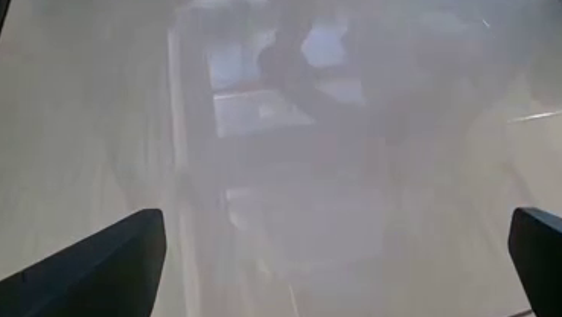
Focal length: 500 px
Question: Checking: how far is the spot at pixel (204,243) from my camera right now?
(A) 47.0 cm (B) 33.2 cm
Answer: B

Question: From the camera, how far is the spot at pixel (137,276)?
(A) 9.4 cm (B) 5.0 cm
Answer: A

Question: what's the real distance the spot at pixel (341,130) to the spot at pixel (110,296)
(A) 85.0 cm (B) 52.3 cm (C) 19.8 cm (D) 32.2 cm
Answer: D

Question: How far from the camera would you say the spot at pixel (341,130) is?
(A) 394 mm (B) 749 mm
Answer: A

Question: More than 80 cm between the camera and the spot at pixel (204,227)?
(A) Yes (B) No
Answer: B

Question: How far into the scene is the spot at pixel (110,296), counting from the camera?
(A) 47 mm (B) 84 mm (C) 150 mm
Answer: B

